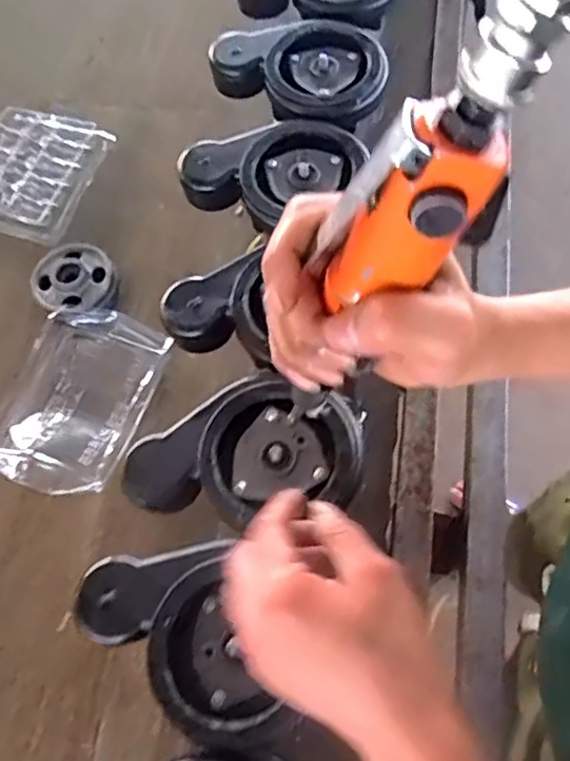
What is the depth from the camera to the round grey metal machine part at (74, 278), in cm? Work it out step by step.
Edges: (30, 280), (119, 280)
Actual size parallel to the image plane ≈ 10.1 cm
Size in pixels = 119 − 30 = 89 px
Focal length ≈ 640 px
Depth = focal length × actual size ÷ size in pixels = 640 × 10.1 ÷ 89 = 72.6 cm
